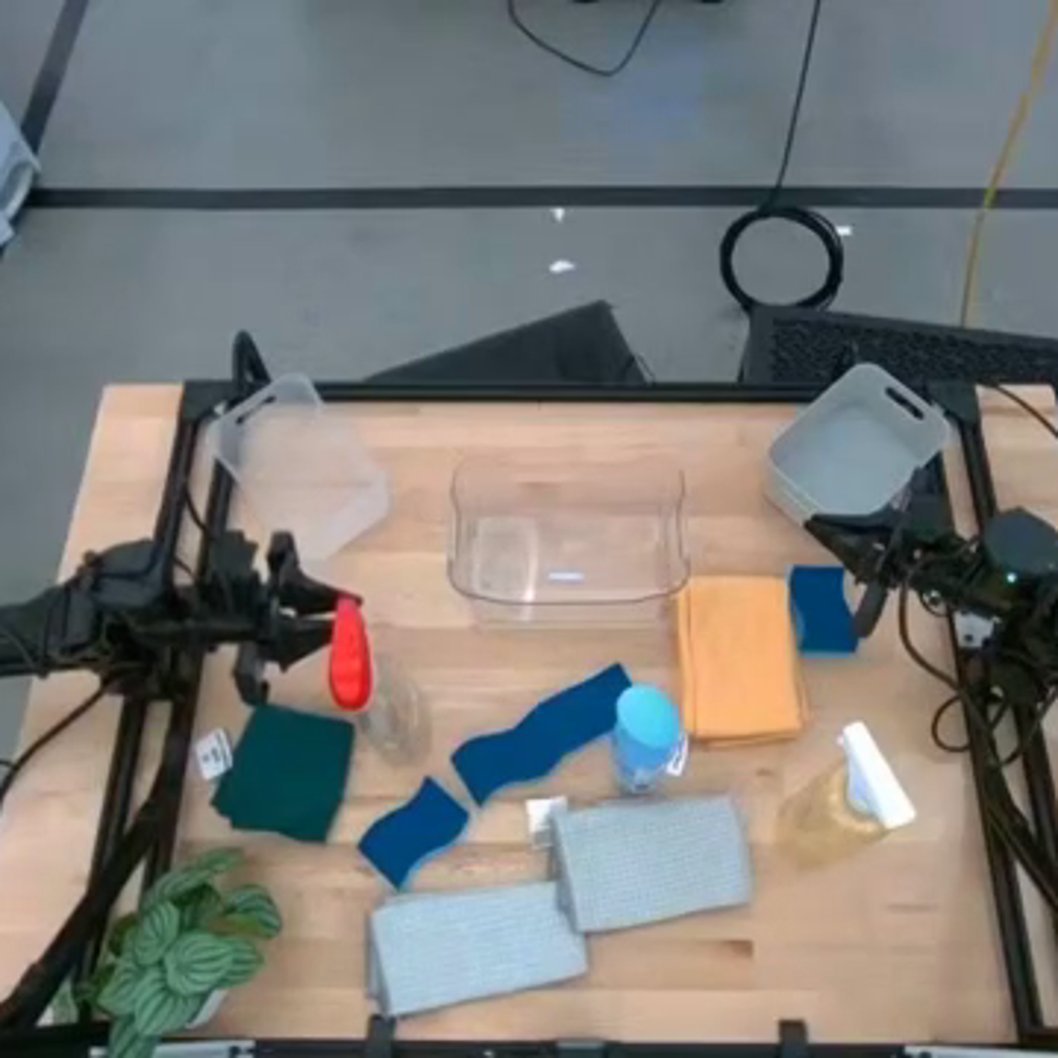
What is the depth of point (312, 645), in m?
0.876
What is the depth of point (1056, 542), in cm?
81.3
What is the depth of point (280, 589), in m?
0.901
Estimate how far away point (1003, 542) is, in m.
0.815
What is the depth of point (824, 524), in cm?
93.9
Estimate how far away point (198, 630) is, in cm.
86.2
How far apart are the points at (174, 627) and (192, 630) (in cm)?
1.6
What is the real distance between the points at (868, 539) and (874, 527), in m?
0.021
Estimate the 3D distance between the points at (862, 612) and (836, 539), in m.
0.094
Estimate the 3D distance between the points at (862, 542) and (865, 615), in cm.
8.2
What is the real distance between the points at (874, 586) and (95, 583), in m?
0.691
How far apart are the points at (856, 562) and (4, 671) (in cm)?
85.3
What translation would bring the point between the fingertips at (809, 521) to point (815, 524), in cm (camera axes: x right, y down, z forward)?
0.3, 0.3, -1.1
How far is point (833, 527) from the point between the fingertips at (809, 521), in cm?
2.6
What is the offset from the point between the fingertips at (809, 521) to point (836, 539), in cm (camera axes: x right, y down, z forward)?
2.1, 1.8, -2.0
